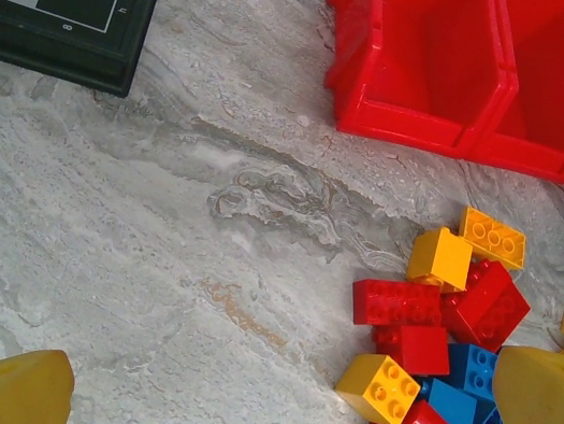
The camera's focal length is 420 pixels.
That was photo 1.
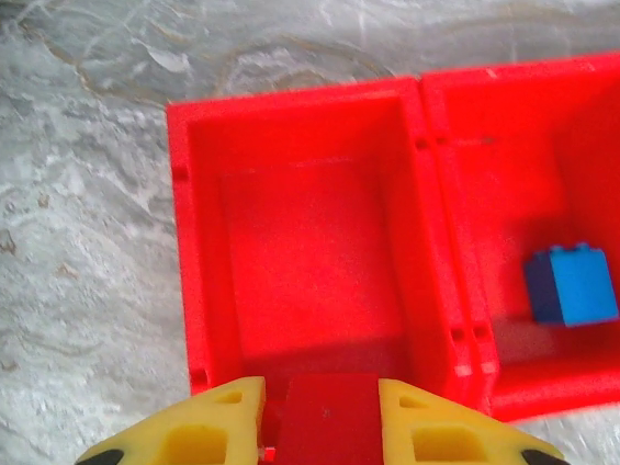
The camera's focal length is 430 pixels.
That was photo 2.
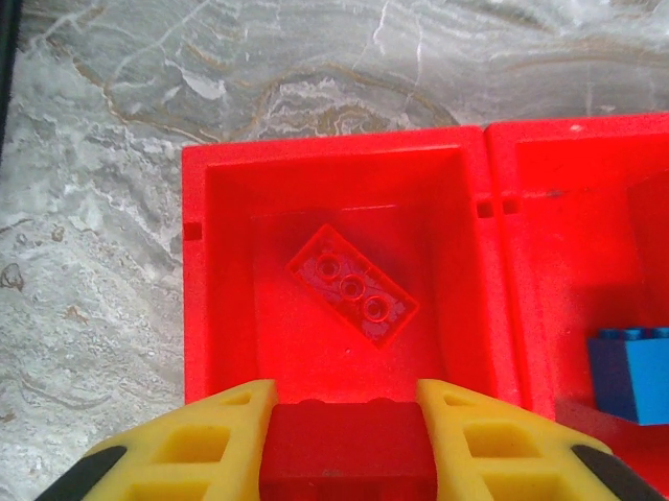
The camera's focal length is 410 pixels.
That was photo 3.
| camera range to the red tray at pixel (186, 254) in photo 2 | 18.8 cm |
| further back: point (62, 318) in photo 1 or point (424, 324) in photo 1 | Point (424, 324) in photo 1 |
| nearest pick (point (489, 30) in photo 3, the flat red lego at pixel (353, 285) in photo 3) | The flat red lego at pixel (353, 285) in photo 3 |
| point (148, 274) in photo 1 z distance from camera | 26.8 cm |
